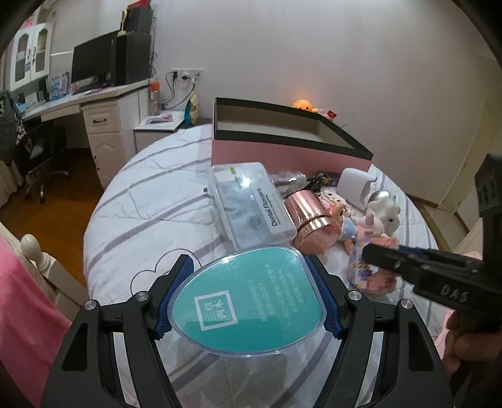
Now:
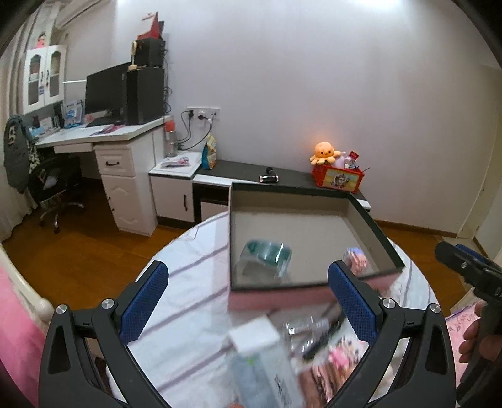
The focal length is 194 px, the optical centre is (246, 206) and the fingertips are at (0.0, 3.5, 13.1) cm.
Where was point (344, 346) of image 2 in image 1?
[325, 196]
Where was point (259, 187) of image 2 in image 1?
[240, 102]
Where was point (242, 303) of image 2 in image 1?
[224, 153]
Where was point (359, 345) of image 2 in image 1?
[340, 198]
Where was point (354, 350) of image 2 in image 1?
[335, 199]
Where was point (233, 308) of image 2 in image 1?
[215, 162]
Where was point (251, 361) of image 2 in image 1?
[233, 171]
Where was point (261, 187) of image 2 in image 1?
[242, 103]
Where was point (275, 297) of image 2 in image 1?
[254, 147]
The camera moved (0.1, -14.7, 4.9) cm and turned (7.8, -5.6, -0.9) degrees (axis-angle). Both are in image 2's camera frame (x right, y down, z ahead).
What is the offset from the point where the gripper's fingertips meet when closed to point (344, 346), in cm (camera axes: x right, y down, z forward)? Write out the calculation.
Same point in image 1: (325, 196)
Lens distortion: too large to triangulate
Estimated depth ≈ 16.4 cm
Right of the camera ≈ 11.8 cm
Down from the camera ≈ 16.8 cm
Offset = (right, down, depth) − fingertips = (11.8, 16.8, 16.4) − (0.0, 3.5, 13.1) = (11.8, 13.3, 3.3) cm
Would closing now pinch that exact spot? no
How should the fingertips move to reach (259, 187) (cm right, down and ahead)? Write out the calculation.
Same point in image 1: (240, 102)
Lens distortion: too large to triangulate
Estimated depth ≈ 38.5 cm
Right of the camera ≈ 2.8 cm
Down from the camera ≈ -3.8 cm
Offset = (right, down, depth) − fingertips = (2.8, -3.8, 38.5) − (0.0, 3.5, 13.1) = (2.8, -7.3, 25.4) cm
Would closing now pinch that exact spot? no
